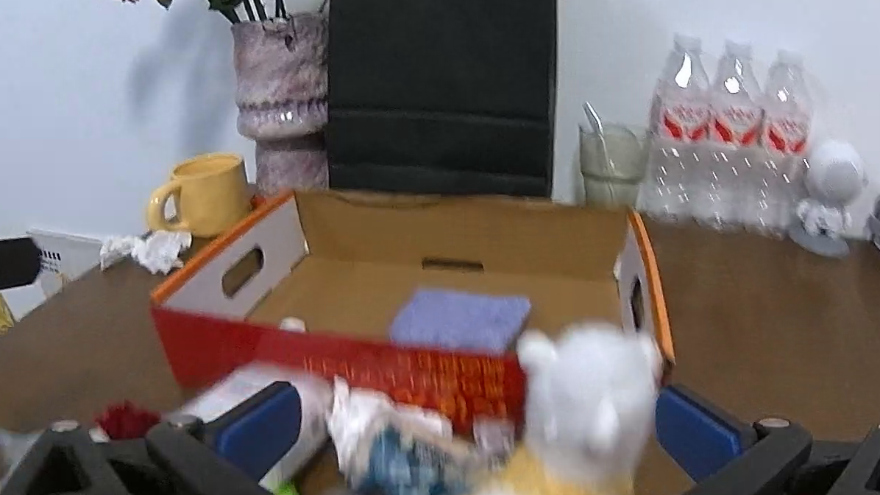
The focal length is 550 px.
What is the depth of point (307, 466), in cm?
29.9
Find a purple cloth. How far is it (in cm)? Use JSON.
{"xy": [440, 317], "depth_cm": 42.0}
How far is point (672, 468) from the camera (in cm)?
29.8
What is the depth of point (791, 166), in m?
0.573
